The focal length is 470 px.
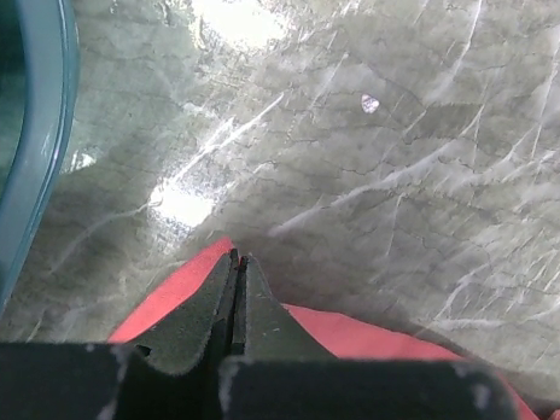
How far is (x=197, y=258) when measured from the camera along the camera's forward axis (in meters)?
0.201

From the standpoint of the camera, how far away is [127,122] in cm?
18.8

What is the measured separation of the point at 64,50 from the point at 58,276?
0.134 m

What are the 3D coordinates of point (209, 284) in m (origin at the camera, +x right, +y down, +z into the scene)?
(-0.017, 0.018, 0.114)

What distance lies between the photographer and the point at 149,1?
0.175 m

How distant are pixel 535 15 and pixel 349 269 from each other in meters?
0.119

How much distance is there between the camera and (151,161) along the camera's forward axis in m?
0.193

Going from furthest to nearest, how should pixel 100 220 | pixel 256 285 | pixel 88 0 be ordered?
pixel 100 220 → pixel 88 0 → pixel 256 285

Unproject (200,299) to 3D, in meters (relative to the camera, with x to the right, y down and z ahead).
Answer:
(-0.017, 0.020, 0.103)

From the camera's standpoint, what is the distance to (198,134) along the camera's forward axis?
18.9 centimetres

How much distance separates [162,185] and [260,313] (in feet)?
0.374

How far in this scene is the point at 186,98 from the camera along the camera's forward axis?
18.5 cm

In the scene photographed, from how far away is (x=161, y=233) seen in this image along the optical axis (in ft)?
0.662

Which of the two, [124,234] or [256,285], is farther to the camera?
[124,234]

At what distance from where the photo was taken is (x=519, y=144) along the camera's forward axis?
187 millimetres

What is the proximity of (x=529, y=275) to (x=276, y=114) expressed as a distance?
126mm

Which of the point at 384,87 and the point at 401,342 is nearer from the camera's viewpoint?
the point at 384,87

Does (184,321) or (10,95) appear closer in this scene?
(184,321)

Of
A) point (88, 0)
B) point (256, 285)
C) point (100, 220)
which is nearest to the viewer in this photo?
point (256, 285)

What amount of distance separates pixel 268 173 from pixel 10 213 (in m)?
0.100

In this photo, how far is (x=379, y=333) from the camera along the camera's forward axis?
0.685 ft

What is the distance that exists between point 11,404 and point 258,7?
169 mm

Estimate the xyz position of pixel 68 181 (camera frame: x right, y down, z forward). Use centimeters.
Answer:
(-9.0, -1.2, 19.6)
